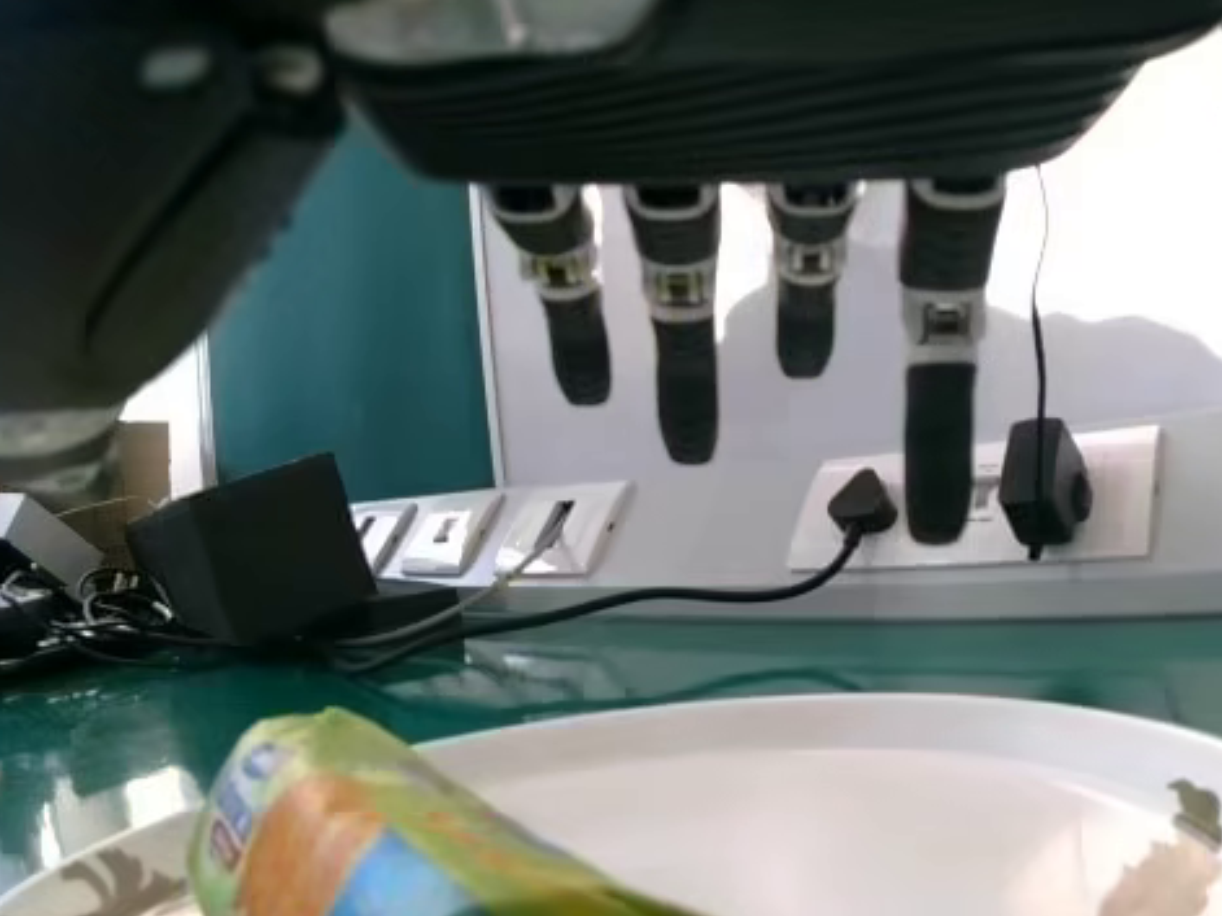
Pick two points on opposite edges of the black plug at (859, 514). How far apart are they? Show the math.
True size ≈ 3.8 cm
Edges: (843, 531), (887, 487)
Size in the image = sqrt((887 - 843)^2 + (531 - 487)^2) = 62 px
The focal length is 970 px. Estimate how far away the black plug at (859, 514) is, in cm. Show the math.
Distance from the camera = focal length * true size / size in the image = 970 * 3.8 / 62 = 59.5 cm
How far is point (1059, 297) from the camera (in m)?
0.575
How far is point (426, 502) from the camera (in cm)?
96.3
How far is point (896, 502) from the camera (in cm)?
58.5
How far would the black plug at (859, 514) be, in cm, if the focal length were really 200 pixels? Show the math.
Distance from the camera = focal length * true size / size in the image = 200 * 3.8 / 62 = 12.3 cm
